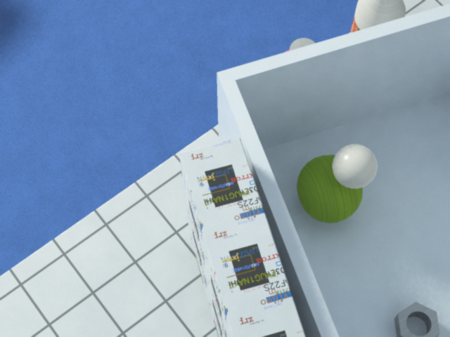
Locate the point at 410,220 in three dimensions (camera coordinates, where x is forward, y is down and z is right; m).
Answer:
(0.871, 0.056, 0.198)

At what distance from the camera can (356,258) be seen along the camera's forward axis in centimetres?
85.4

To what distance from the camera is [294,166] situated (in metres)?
0.899

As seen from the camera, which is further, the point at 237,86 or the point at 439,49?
the point at 439,49

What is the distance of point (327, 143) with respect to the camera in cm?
91.0

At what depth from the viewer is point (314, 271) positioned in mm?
848

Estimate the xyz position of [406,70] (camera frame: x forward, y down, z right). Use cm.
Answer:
(85.2, -10.2, 19.0)

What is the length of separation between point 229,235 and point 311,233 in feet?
0.754

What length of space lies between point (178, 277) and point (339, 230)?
17.7 cm

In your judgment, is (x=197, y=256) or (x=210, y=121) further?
(x=210, y=121)

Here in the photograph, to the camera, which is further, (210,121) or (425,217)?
(210,121)

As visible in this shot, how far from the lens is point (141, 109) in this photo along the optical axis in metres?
1.915

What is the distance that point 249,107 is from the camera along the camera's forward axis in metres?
0.809

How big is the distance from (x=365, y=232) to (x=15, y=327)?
0.375 m

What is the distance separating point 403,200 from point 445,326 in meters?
0.140

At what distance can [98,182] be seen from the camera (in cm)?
183.6

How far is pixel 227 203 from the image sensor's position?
0.666m
